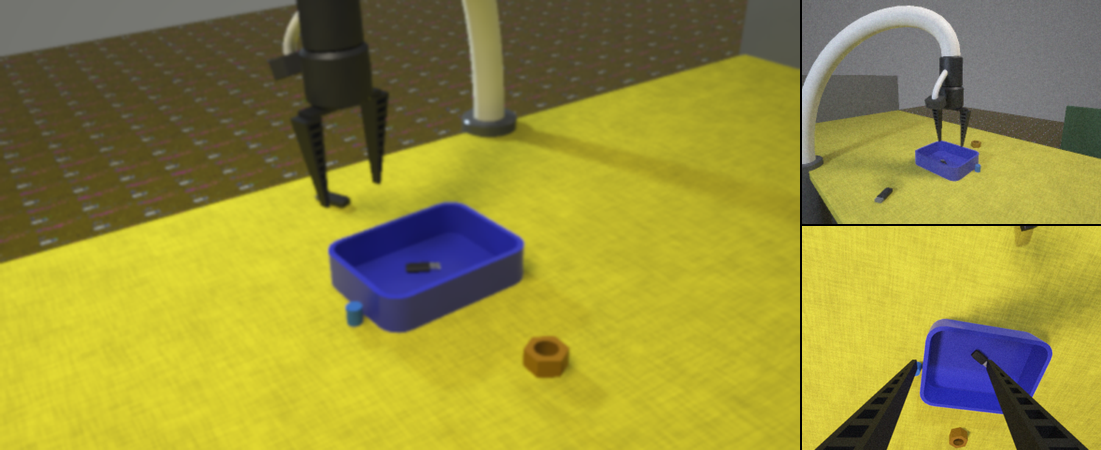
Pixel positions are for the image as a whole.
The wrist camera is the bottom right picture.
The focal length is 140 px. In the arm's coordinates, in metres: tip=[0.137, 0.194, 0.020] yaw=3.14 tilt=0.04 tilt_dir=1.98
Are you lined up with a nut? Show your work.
Nut: at (958, 434)
Going straight down, the gripper lands at: (951, 331)
Error right in the picture ≈ 0.015 m
Error up in the picture ≈ -0.239 m
Picture right, in the arm's axes = (cos(yaw), sin(yaw)) = (cos(3.14), sin(3.14)) = (-1.000, 0.002)
Picture up, in the arm's axes = (-sin(yaw), cos(yaw)) = (-0.002, -1.000)
Move = error right · picture right + error up · picture up = 0.015 · (-1.000, 0.002) + (-0.239) · (-0.002, -1.000) = (-0.015, 0.239) m
New position = tip + move = (0.137, 0.194) + (-0.015, 0.239) = (0.122, 0.433) m
Length of the move = √((-0.015)² + 0.239²) = 0.239 m
Lined up (within 0.02 m)? 0.239 ≥ 0.02, so no
